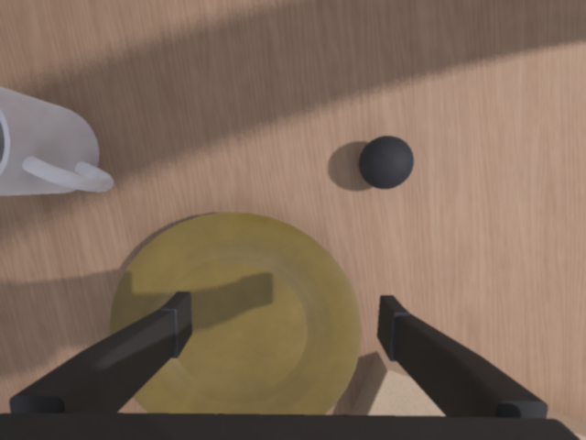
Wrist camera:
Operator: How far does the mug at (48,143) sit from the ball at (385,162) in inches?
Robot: 9 inches
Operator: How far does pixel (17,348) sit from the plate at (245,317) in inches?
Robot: 8 inches
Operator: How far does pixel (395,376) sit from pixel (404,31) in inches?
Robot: 11 inches
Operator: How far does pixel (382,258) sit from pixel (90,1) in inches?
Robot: 12 inches
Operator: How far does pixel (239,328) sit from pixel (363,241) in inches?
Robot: 5 inches
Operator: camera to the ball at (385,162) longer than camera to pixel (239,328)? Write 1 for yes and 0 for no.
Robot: 0
